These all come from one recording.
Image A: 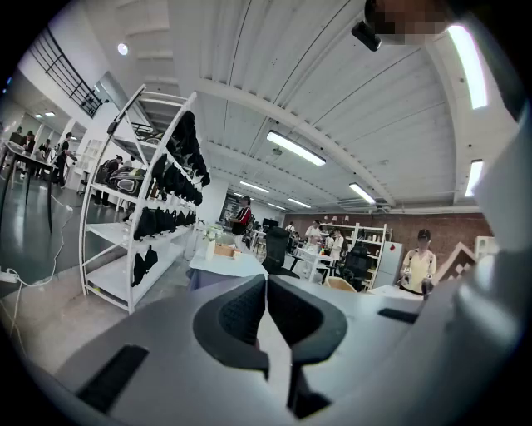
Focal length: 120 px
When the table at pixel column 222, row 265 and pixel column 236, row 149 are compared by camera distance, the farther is pixel column 236, row 149.
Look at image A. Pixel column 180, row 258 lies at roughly 2.29 m from the camera.
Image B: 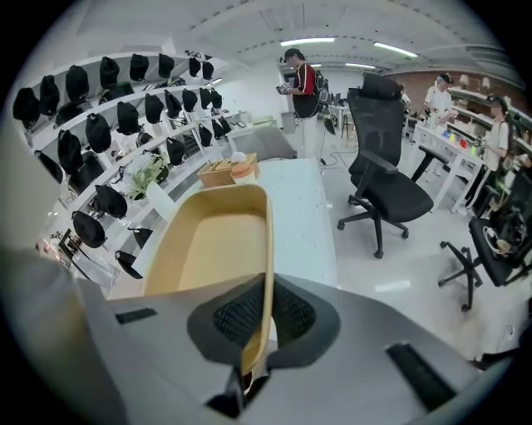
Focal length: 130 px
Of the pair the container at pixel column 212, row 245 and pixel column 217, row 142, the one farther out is pixel column 217, row 142.
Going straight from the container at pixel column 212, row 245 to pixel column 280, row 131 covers 1.04 m.
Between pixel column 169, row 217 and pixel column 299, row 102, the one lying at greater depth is pixel column 299, row 102.
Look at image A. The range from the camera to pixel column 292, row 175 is 3.94 m.
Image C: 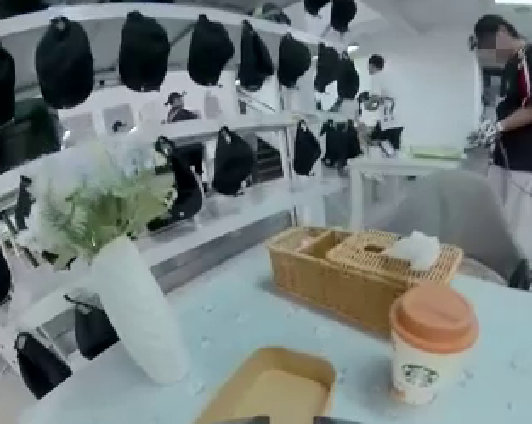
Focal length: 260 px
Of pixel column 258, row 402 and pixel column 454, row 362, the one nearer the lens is pixel column 454, row 362.
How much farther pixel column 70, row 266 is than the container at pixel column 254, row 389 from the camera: 0.41 m.
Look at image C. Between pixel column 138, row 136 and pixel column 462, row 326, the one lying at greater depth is pixel column 138, row 136.
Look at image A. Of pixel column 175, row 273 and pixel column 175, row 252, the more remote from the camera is pixel column 175, row 252.
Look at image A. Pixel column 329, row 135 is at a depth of 1.90 m.
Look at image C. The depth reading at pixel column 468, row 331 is 0.16 m.
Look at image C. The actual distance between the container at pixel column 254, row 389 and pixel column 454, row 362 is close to 0.23 m.
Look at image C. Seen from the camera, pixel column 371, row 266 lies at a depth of 0.32 m.
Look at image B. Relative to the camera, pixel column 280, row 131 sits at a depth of 0.91 m.
